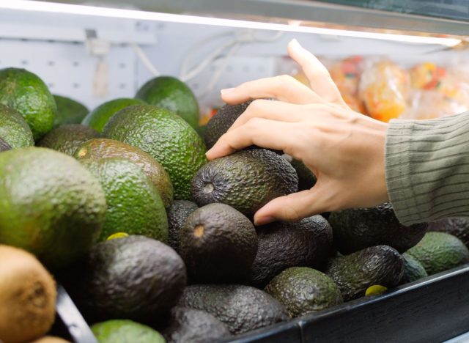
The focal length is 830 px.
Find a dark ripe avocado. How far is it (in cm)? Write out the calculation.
Location: (126, 279)
Opposite edges: (66, 288), (185, 272)
Size in the image = √((185 − 66)² + (288 − 272)²) = 120 px
Real size ≈ 9.5 cm
Depth = focal length × real size ÷ size in the image = 830 × 9.5 ÷ 120 = 65.7 cm
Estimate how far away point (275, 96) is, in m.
0.898
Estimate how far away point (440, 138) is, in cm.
80.5
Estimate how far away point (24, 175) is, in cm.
63.7
